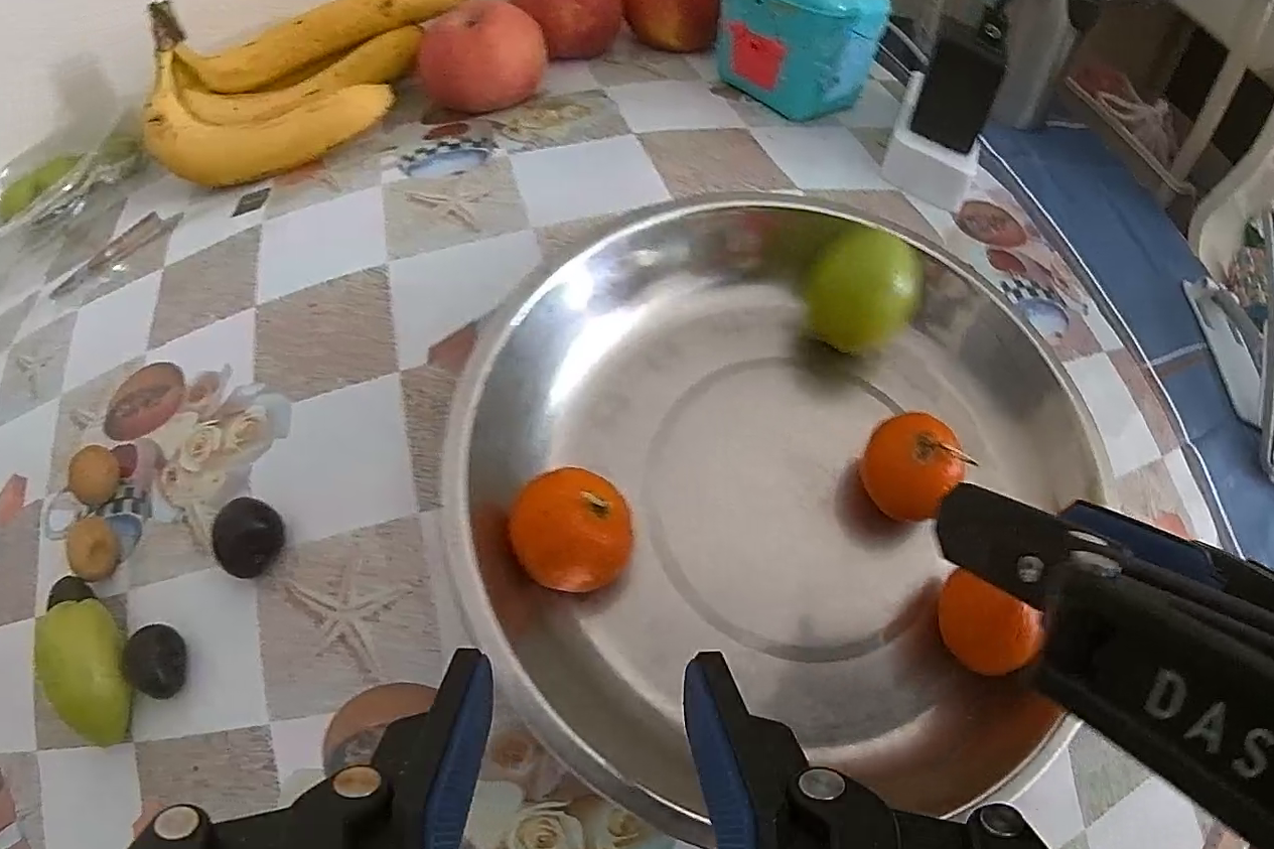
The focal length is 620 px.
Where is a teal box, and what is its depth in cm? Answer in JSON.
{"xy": [803, 27], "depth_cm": 23.4}
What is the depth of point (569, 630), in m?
0.182
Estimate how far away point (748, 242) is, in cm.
22.4
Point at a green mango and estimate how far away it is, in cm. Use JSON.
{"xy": [76, 637], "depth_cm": 15.6}
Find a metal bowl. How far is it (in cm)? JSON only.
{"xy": [658, 364], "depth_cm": 22.4}
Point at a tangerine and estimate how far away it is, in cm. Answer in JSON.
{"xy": [568, 518], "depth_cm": 17.0}
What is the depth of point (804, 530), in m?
0.198
